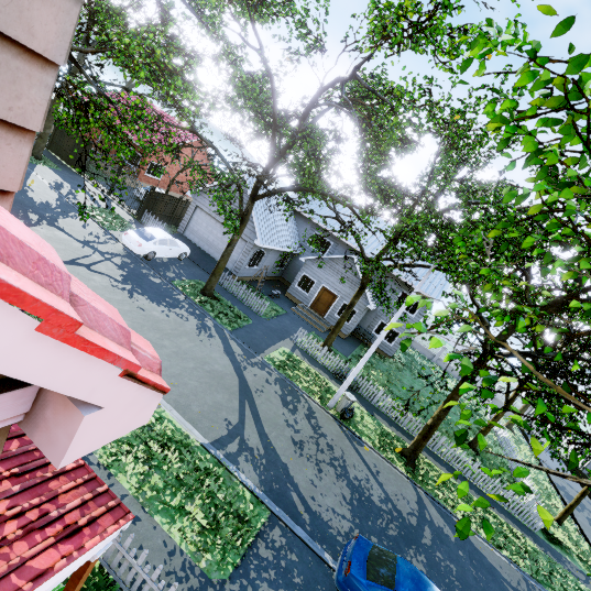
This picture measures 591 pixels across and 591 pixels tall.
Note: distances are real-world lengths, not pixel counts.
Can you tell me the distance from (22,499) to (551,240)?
5438mm

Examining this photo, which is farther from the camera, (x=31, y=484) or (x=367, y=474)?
(x=367, y=474)

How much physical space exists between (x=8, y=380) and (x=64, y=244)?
18380mm

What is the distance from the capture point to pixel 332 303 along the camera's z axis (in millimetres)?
27642

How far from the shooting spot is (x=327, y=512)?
1099 cm

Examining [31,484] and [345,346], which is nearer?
[31,484]

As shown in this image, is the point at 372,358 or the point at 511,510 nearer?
the point at 511,510

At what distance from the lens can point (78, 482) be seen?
396 cm

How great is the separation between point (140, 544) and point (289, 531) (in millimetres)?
4153

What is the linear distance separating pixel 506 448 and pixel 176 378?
81.7 ft

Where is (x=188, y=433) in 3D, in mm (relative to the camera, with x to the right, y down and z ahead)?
(-3280, 4239, 10742)

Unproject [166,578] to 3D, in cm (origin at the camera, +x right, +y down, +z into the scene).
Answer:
(-257, 565, 690)

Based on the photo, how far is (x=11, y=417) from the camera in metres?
1.36

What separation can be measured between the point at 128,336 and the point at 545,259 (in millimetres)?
3330

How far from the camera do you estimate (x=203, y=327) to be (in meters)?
17.1

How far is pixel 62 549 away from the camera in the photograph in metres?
3.25

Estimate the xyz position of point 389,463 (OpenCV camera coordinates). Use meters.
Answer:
(4.22, 7.60, 15.64)

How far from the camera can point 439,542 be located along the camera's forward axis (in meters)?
12.7

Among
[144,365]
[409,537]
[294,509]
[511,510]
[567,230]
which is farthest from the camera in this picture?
[511,510]

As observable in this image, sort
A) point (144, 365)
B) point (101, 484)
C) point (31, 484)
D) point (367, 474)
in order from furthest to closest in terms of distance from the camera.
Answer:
point (367, 474) → point (101, 484) → point (31, 484) → point (144, 365)

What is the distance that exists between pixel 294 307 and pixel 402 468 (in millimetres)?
14153

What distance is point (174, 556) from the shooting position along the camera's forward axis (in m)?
7.33

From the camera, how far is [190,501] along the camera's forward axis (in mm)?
8680
